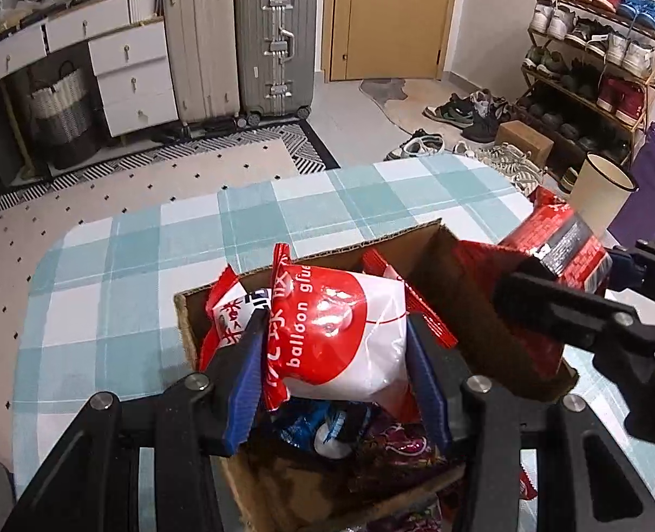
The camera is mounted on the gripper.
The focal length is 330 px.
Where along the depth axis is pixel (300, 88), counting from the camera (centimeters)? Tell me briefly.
Pixel (300, 88) is at a depth of 142.6 centimeters.
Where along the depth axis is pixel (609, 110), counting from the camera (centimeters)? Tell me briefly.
Pixel (609, 110) is at a depth of 92.3 centimeters.
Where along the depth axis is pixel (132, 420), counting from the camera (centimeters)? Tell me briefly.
Pixel (132, 420) is at a depth of 7.0 centimeters.
